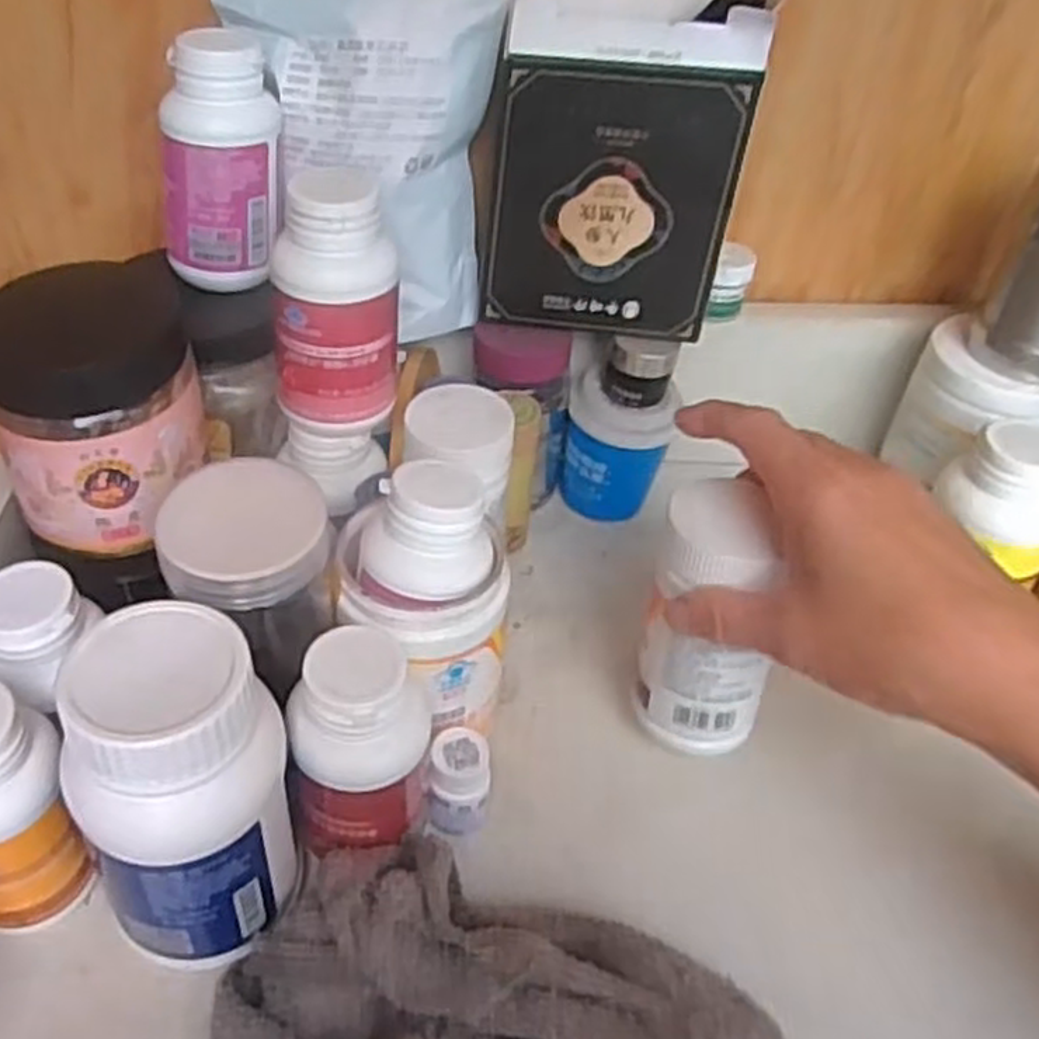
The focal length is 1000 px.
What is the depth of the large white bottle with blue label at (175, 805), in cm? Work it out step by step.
Edge pixels: (161, 600), (193, 965)
Actual span ≈ 13.0 cm
Apparent span = √((193 - 161)² + (965 - 600)²) = 366 px
Depth = focal length × actual span / apparent span = 1000 × 13.0 / 366 = 35.5 cm
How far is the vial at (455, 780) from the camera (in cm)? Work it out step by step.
Edge pixels: (458, 725), (458, 836)
Actual span ≈ 4.6 cm
Apparent span = 836 - 725 = 111 px
Depth = focal length × actual span / apparent span = 1000 × 4.6 / 111 = 41.4 cm
